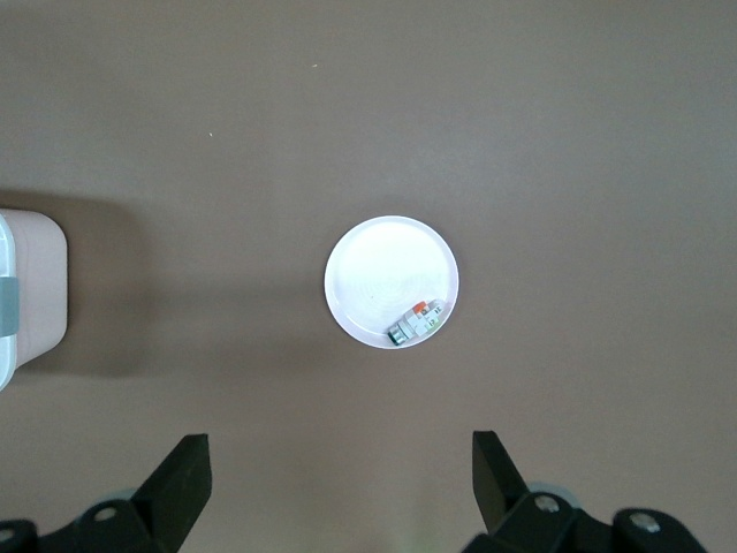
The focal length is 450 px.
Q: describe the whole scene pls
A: The camera looks down at a mostly bare grey-brown surface with a round white plate holding a small item in white, orange and green. A white container with a blue-grey clip is cut off at the left edge and casts a shadow. Two black gripper fingers come in from the bottom corners.
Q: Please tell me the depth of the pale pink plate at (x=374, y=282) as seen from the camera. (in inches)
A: 24.7
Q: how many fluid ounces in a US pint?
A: 16 US fluid ounces
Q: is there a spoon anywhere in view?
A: No, there's no spoon in view.
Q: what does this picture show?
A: A round white plate with a small white, orange and green item on it, on a plain grey-brown surface, with a white container partly in view at the left.
